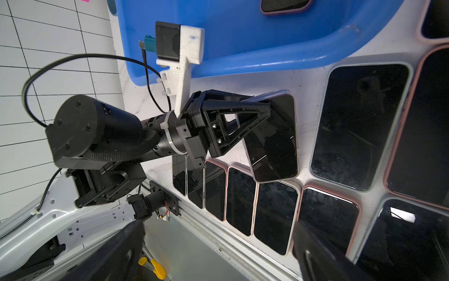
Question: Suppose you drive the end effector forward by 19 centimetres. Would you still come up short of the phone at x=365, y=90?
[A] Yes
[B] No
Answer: [B] No

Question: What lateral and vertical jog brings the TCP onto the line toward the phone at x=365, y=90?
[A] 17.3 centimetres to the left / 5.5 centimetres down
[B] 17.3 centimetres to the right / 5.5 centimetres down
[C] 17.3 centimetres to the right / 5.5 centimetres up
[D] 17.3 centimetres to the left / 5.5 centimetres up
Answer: [C] 17.3 centimetres to the right / 5.5 centimetres up

